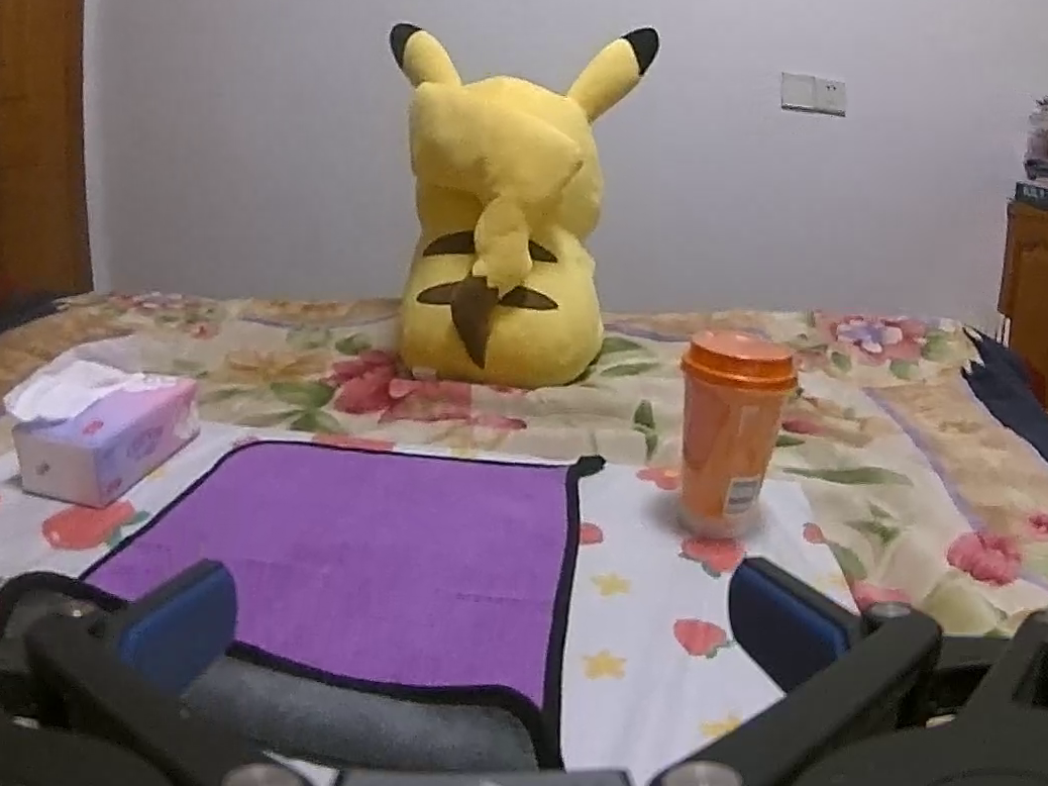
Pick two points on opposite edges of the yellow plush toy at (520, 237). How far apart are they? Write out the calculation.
Physical span ≈ 35.4 cm
Endpoints: (518, 386), (523, 80)
Span in pixels = sqrt((523 - 518)^2 + (386 - 80)^2) = 306 px
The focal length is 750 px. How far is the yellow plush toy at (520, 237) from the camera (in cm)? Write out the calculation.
Distance = focal length * physical span / span in pixels = 750 * 35.4 / 306 = 86.8 cm
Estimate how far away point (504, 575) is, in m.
0.45
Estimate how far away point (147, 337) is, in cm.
95.8
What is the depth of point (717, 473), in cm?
49.0
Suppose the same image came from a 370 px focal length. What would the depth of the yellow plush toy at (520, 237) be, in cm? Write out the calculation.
Distance = focal length * physical span / span in pixels = 370 * 35.4 / 306 = 42.8 cm
